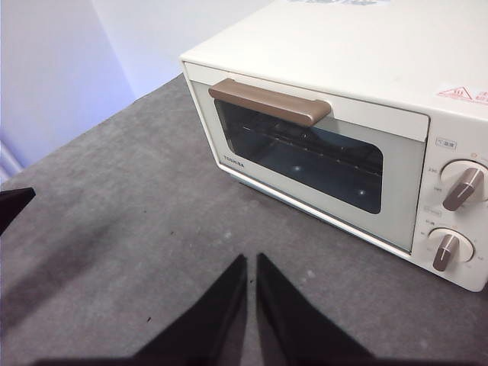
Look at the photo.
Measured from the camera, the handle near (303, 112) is 281 mm away.
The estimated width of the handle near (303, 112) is 21 mm.
